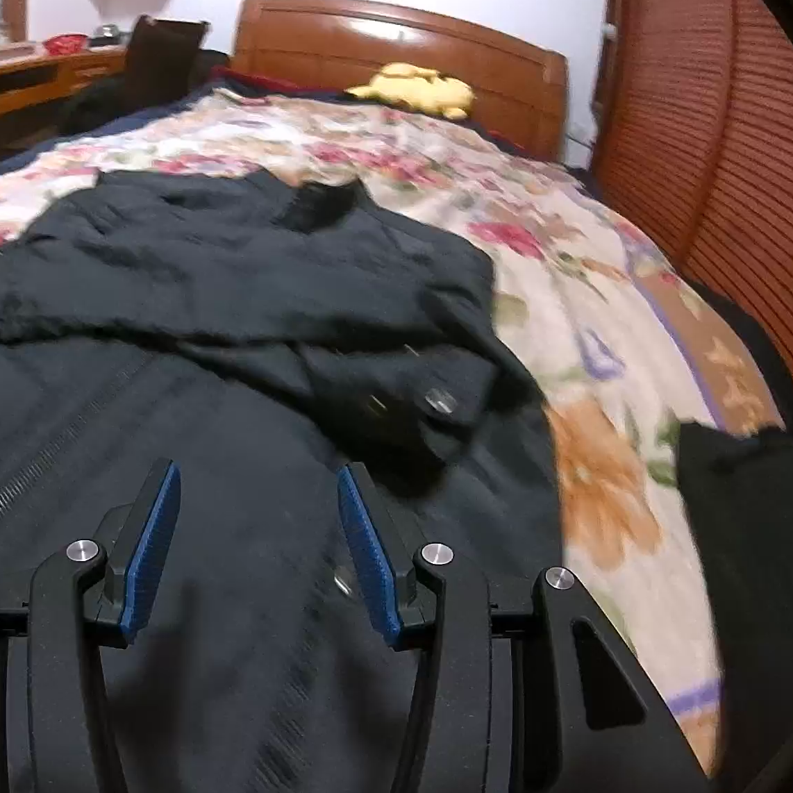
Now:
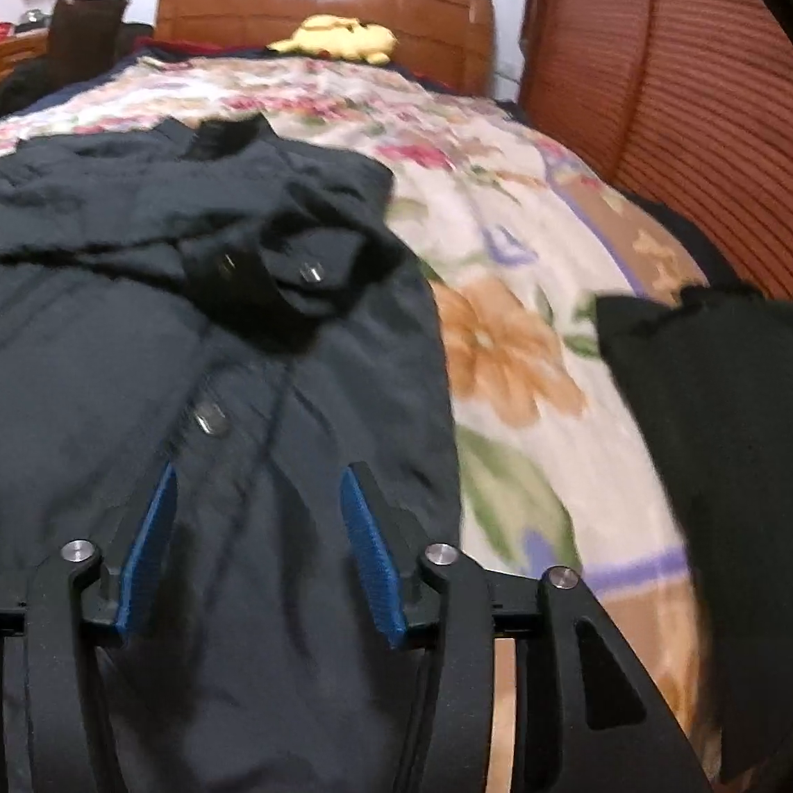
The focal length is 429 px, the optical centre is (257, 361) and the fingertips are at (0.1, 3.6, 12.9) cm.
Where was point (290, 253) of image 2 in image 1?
[418, 375]
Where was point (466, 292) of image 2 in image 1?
[567, 415]
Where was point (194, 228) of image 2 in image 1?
[318, 334]
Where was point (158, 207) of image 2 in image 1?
[277, 299]
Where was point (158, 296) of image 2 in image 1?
[277, 412]
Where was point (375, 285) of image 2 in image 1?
[495, 417]
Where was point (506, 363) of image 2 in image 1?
[600, 498]
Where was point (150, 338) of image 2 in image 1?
[278, 470]
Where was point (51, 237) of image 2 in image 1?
[150, 314]
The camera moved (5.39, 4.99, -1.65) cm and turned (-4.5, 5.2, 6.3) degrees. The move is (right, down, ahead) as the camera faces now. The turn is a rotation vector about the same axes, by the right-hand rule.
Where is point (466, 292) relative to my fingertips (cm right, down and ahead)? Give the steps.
In image 1: (567, 415)
Lens distortion: too large to triangulate
Depth by eye ≈ 31.0 cm
Right of the camera ≈ 16.8 cm
Down from the camera ≈ -5.5 cm
From the fingertips = (right, down, depth) − fingertips = (16.8, -5.5, 31.0) − (0.1, 3.6, 12.9) = (16.7, -9.1, 18.1) cm
Between the fingers? no
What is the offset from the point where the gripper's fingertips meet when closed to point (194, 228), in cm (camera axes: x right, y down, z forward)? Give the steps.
In image 1: (318, 334)
Lens distortion: small
With the camera's turn undone = (318, 334) rotated by (4.5, -5.2, -6.3) degrees = (274, 296)
Disparity in x = 274 − 194 = 80 px
Pixels from centre = 274 − 257 = 17 px
Depth = (focal length × move right − pixels from centre × move ahead) / disparity = (429 × 5.39 − 17 × (-1.65)) / 80 = (2312.31 − (-28.05)) / 80 = 2340.36 / 80 = 29.3 cm
Right of the camera ≈ -4.5 cm
Down from the camera ≈ -9.4 cm
From the fingertips = (right, down, depth) − fingertips = (-4.5, -9.4, 29.3) − (0.1, 3.6, 12.9) = (-4.6, -13.0, 16.4) cm
Between the fingers? no
